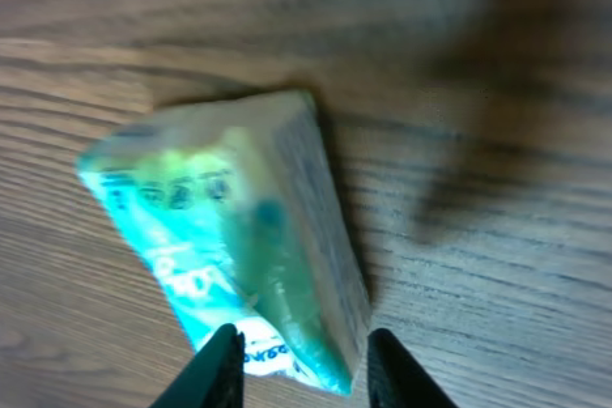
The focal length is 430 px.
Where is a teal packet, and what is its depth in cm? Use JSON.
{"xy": [208, 179], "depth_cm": 8.2}
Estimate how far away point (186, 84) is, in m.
0.108
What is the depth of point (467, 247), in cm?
10.3
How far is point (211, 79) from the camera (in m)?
0.105
